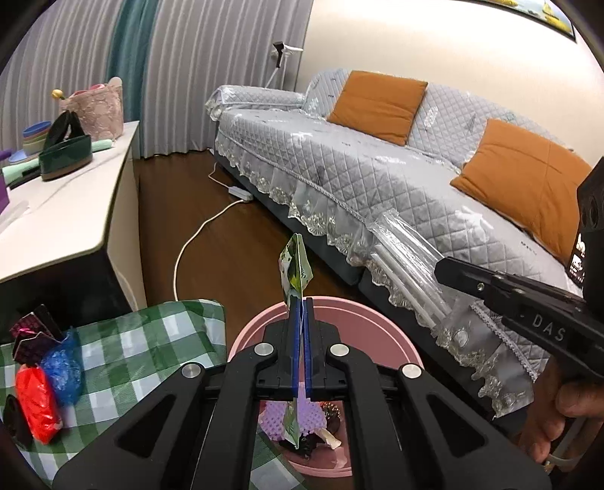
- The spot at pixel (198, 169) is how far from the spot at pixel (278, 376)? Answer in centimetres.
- Estimated: 166.2 centimetres.
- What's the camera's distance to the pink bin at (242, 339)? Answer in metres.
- Around 0.258 metres.
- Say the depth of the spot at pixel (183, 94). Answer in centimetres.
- Roughly 141.9 centimetres from the viewpoint.
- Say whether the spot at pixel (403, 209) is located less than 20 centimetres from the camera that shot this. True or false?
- false
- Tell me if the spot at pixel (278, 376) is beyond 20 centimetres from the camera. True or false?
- false
